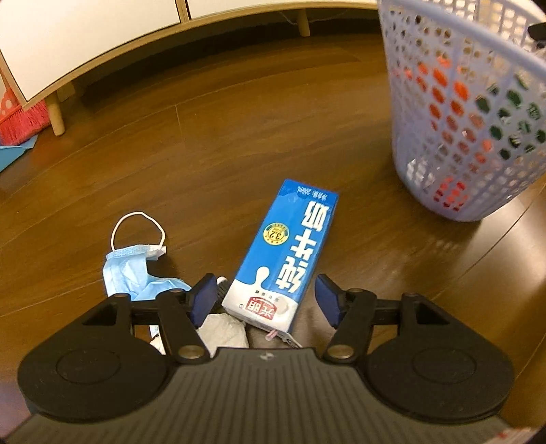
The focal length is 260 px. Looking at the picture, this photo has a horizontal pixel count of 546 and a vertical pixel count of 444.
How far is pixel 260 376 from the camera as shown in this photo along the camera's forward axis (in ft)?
0.170

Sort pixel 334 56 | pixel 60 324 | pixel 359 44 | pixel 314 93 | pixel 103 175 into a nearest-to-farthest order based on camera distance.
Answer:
pixel 60 324 < pixel 103 175 < pixel 314 93 < pixel 334 56 < pixel 359 44

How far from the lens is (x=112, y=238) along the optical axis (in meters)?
0.243

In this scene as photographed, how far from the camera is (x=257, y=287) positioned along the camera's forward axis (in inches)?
6.14

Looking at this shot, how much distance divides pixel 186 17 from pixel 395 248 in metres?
0.501

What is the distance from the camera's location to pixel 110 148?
0.346m

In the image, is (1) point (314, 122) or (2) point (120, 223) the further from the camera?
(1) point (314, 122)

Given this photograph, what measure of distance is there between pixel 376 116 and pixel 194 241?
29.7 cm

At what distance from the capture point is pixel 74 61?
30.9 cm

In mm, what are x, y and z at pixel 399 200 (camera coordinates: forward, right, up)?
(238, 138, 17)

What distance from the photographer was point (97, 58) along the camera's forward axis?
0.332 m

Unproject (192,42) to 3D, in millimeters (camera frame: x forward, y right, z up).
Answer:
(628, -226, 541)

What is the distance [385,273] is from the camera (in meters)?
0.197

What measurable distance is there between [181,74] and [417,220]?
1.732 feet

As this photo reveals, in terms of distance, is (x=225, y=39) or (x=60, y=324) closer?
(x=60, y=324)

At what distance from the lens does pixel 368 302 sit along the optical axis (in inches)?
3.43

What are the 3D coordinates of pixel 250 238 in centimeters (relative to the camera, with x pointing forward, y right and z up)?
(23.0, -1.4, -2.0)

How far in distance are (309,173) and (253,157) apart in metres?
0.069

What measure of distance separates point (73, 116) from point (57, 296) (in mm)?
501

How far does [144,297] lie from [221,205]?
122mm

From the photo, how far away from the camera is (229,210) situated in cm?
25.0

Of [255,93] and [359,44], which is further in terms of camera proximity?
[359,44]

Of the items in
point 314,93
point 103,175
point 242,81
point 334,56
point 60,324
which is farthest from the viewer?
point 334,56
